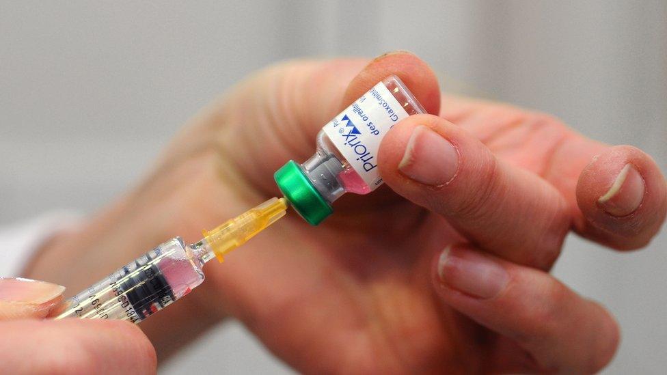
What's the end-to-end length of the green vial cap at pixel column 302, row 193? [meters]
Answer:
0.013 m
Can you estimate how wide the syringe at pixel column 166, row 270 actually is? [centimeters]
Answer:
1.1 cm
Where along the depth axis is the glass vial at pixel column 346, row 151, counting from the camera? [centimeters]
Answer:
16.2 cm
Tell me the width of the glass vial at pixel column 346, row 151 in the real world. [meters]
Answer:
0.016 m
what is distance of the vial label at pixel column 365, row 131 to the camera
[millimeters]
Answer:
162 mm
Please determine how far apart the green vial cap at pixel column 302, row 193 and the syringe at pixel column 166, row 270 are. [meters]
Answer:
0.033 m
